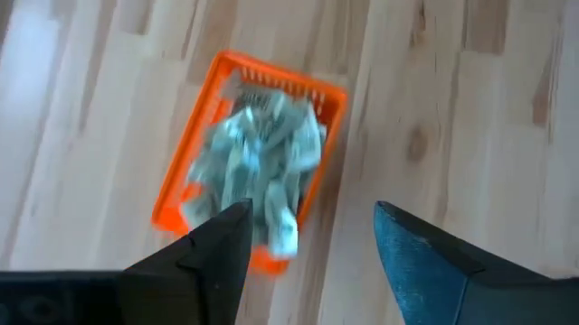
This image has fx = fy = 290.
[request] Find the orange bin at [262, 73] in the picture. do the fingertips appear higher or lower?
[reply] Lower.
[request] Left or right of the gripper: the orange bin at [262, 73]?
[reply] Left.
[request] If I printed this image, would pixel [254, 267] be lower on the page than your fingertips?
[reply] Yes.
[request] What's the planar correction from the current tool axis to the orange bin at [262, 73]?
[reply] Left: 3.4 cm, up: 4.4 cm.
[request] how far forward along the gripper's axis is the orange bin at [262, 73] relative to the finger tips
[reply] 15.1 cm.
